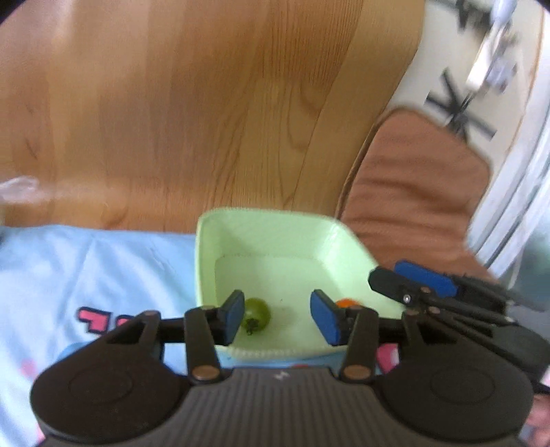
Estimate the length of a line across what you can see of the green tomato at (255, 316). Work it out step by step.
Real size ≈ 3.2 cm
Edge pixels: (253, 333), (259, 298)
Size in pixels = √((259 − 253)² + (333 − 298)²) = 36 px
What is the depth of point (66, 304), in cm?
16.8
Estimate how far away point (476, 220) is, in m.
0.51
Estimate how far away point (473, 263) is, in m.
0.41
